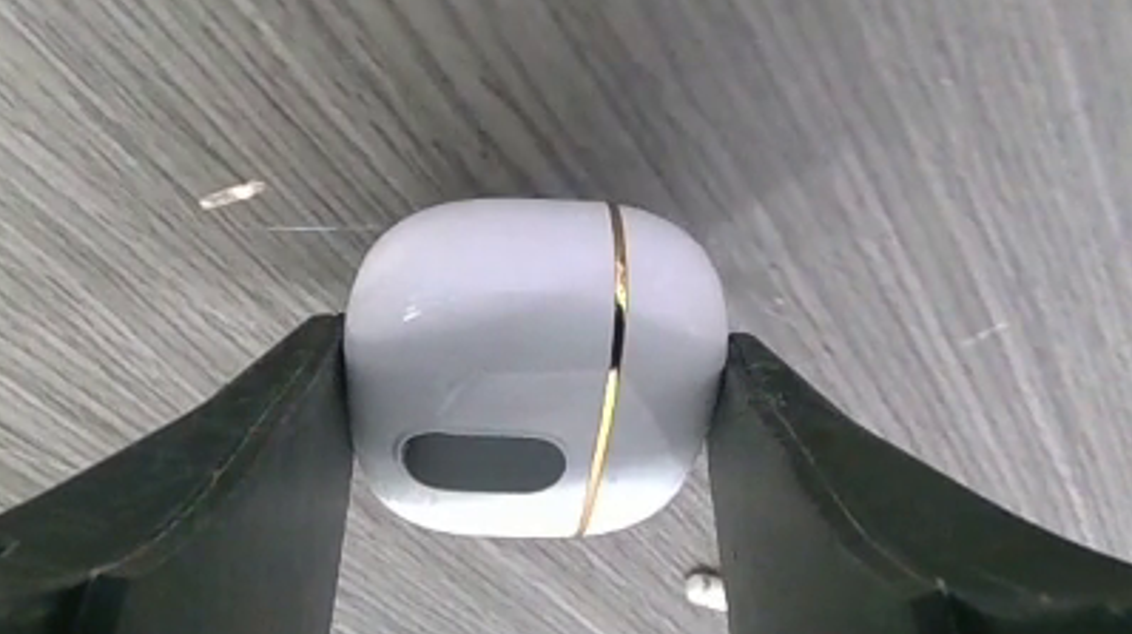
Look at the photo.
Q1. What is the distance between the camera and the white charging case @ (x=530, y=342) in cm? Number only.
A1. 11.9

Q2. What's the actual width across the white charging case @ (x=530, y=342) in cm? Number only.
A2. 4.2

